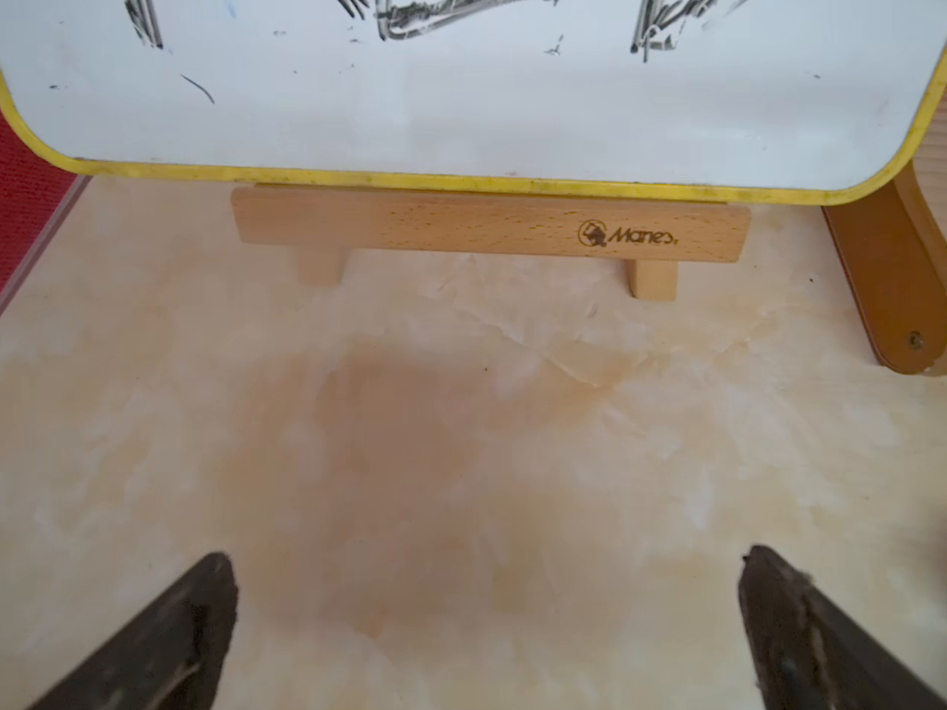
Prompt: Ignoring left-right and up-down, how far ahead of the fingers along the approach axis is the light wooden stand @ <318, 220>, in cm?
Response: 11.8 centimetres.

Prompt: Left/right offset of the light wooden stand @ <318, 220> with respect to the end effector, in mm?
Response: 61 millimetres left.

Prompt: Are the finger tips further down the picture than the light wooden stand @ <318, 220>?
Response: Yes.

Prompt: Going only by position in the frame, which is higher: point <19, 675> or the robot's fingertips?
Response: The robot's fingertips.

